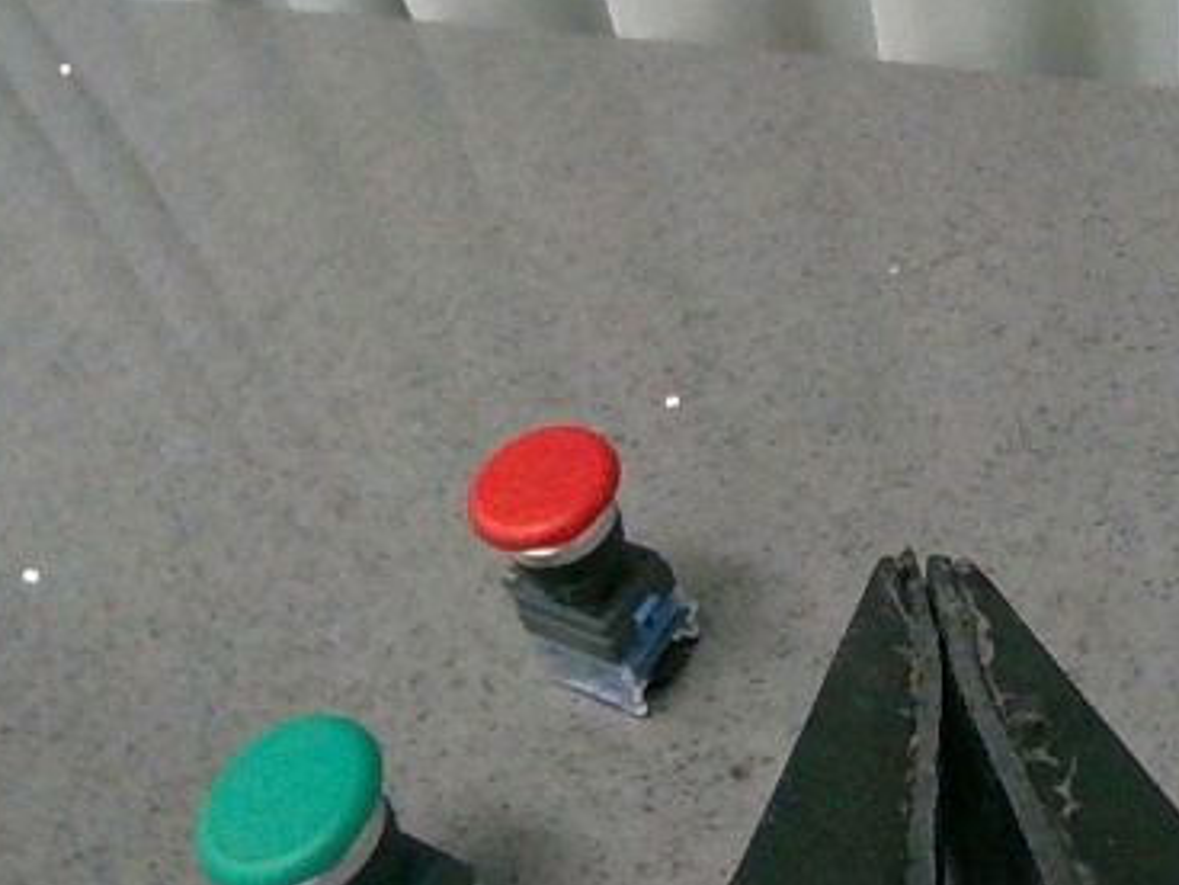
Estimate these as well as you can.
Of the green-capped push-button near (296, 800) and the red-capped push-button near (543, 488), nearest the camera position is the green-capped push-button.
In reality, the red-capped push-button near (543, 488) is 37 millimeters wide.
